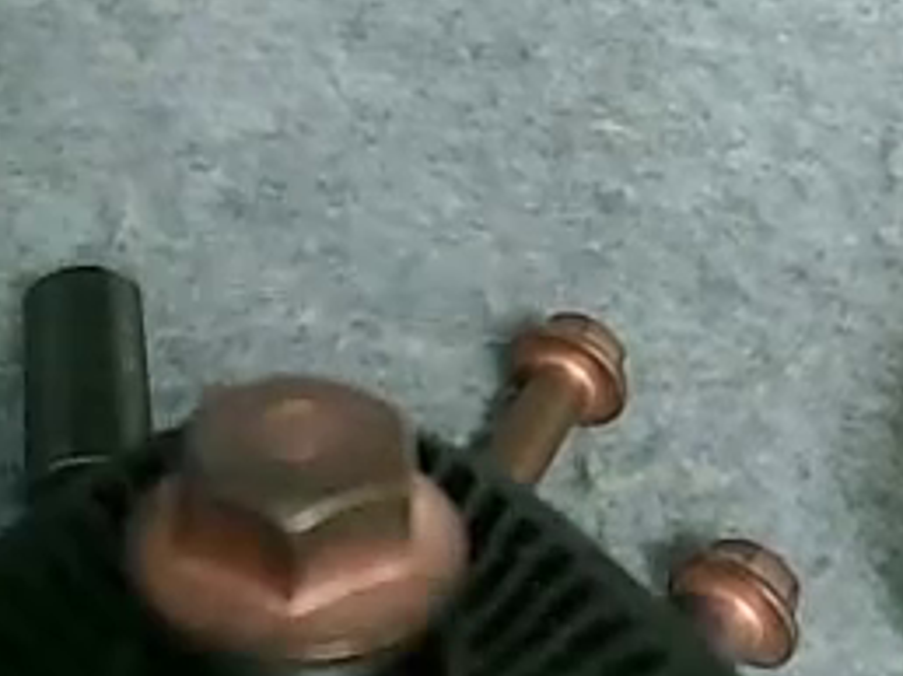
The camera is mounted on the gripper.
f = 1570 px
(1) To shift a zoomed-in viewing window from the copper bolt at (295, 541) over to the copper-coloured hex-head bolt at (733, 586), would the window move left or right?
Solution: right
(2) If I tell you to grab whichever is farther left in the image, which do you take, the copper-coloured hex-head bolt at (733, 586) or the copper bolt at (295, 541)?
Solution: the copper bolt
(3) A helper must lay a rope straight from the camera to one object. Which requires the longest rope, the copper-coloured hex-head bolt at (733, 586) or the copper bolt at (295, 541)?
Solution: the copper-coloured hex-head bolt
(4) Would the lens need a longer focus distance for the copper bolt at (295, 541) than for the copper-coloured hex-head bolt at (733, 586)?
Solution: no
